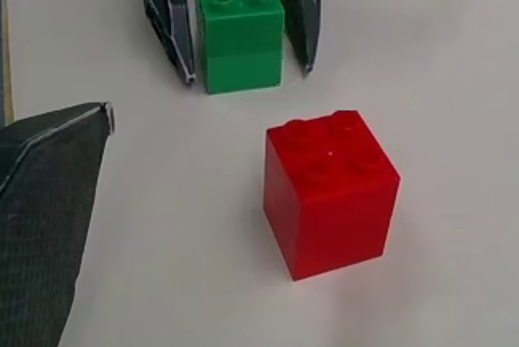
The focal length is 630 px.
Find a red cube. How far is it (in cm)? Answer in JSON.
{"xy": [332, 192], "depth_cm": 17.5}
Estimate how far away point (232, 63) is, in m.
0.25
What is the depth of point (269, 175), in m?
0.20
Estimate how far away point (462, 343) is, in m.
0.18
